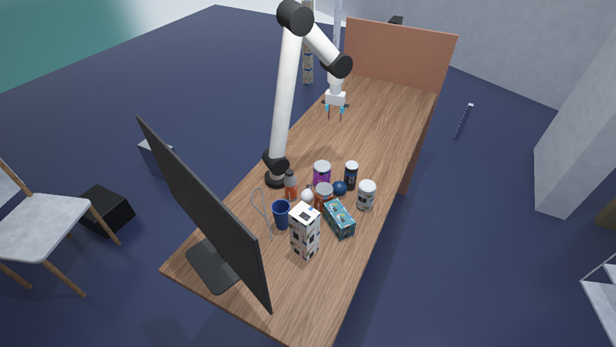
Does the can at pixel (321, 172) or the monitor at pixel (213, 227) sit farther from the camera? Reply in plain English. The can.
Range to point (399, 137)? Report lengths in metres. Reply in plain English. I'd say 1.56m.
0.59m: is the cup at pixel (280, 217) farther than that from the camera? yes
Estimate depth: the box at pixel (304, 230). Report lengths in metres. Reply in plain English. I'd estimate 0.94m.
How far is the can at pixel (321, 172) to the box at pixel (304, 230)? Report lengths in metres. Reply in plain English. I'd say 0.34m.
Using depth, how far is point (344, 126) from the cup at pixel (280, 217)? Report lengths in metres. Reply in plain English. About 0.74m.
How much distance separates the camera from point (267, 218)? Report lengths in metres. Reply in plain English. The depth is 1.18m.
Which has the larger distance to the camera, point (363, 202) or point (469, 303)? Reply in plain English. It would be point (469, 303).
